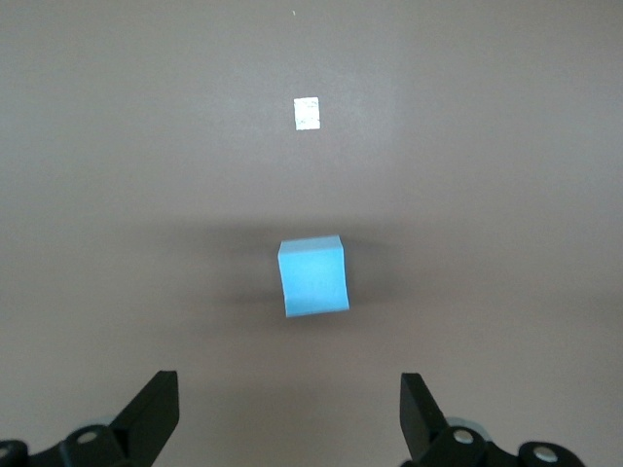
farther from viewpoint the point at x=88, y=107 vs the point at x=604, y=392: the point at x=604, y=392
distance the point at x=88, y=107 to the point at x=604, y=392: 658 mm
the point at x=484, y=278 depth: 417 mm
